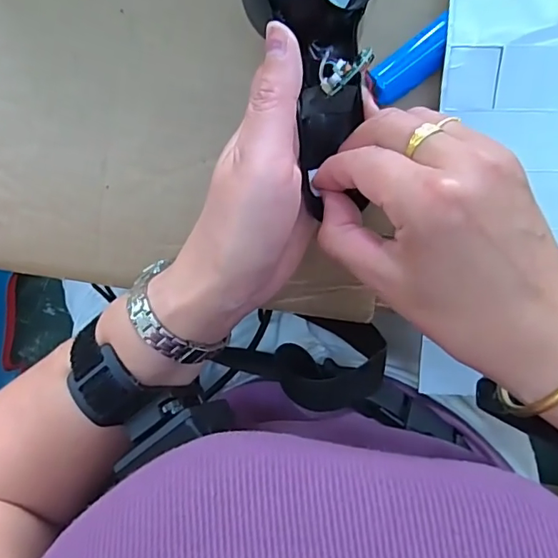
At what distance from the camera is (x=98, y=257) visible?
33.9 cm

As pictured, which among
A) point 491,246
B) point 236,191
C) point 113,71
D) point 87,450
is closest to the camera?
point 491,246

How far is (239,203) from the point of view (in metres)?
0.22

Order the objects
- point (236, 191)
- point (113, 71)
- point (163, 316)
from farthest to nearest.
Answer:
point (113, 71)
point (163, 316)
point (236, 191)

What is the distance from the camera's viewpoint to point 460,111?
1.002 ft

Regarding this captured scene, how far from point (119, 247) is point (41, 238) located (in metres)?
0.05

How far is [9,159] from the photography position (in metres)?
0.34

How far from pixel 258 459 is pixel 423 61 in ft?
0.77

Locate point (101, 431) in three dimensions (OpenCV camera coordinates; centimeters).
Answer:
(-9.7, 8.3, 29.1)

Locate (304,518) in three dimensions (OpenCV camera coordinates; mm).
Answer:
(11, 107, 245)

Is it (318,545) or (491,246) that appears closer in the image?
(491,246)

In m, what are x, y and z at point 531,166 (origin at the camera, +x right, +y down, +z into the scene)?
(0.158, -0.071, 0.322)

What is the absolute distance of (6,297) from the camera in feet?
3.31

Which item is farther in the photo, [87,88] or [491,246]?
[87,88]

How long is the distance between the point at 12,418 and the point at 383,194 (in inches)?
8.92

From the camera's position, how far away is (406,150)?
8.74 inches

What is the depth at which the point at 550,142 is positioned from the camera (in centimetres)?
31.7

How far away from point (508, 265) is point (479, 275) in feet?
0.04

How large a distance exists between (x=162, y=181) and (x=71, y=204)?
2.45 inches

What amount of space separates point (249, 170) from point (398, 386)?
200 mm

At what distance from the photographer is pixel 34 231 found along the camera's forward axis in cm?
34.1

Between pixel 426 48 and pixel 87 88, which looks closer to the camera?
pixel 426 48

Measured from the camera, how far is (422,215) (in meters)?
0.20
